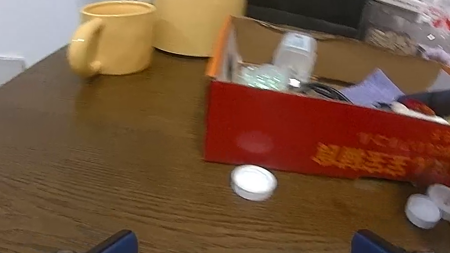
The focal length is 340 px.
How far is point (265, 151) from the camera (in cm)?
25.7
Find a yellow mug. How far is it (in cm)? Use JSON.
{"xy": [112, 38], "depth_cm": 35.1}
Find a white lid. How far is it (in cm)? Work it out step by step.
Position in the image: (253, 182)
Edges: (230, 178), (276, 187)
Size in the image = √((276 − 230)² + (187 − 178)²) = 47 px
True size ≈ 3.4 cm
Depth = focal length × true size / size in the image = 340 × 3.4 / 47 = 24.6 cm
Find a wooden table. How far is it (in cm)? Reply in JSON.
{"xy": [67, 164], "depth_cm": 23.7}
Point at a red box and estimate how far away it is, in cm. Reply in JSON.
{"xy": [338, 146], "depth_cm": 25.2}
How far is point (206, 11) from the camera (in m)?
0.43
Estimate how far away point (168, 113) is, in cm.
32.2
